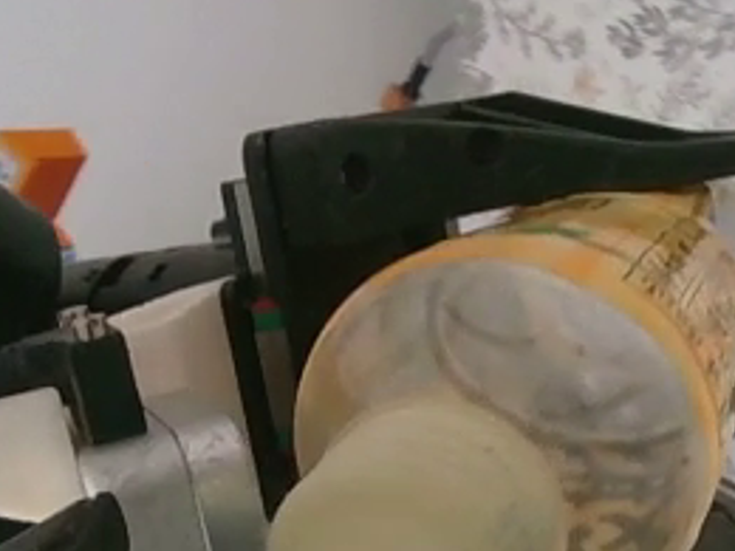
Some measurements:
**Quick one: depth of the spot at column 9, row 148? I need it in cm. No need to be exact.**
Around 71 centimetres.

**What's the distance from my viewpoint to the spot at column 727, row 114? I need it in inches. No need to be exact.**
Around 21 inches.

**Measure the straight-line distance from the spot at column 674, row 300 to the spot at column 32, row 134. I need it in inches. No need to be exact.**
Around 24 inches.

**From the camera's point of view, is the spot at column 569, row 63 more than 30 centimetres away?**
Yes.

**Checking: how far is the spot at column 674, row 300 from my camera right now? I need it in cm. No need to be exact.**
Around 15 centimetres.

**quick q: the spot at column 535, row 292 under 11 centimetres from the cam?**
No.

